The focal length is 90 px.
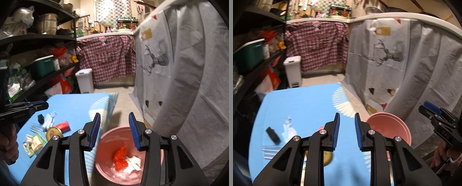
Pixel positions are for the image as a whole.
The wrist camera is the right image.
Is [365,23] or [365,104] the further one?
[365,104]

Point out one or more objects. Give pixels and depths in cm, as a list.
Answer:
- bin [387, 124]: 43.1 cm
- grey draped cloth [419, 71]: 29.5 cm

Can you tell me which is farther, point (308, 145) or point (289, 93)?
point (289, 93)

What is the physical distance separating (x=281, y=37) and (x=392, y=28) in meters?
1.101

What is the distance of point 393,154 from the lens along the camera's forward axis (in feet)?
0.178

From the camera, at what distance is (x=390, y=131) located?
1.402 ft

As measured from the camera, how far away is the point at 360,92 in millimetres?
877

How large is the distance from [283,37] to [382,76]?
112.2cm

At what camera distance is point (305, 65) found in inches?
39.63

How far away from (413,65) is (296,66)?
997 mm

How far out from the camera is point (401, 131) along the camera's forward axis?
1.186 feet

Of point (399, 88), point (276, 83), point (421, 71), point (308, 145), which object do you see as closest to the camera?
point (308, 145)

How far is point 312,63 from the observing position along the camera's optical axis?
1044 millimetres

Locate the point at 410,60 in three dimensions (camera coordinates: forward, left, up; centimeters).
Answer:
(35.4, -32.9, 17.4)

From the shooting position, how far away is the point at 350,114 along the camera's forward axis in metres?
0.344

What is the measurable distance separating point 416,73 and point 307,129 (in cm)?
50.6

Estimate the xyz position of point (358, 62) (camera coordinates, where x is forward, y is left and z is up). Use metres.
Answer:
(0.827, -0.110, 0.300)

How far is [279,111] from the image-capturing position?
28.8 cm
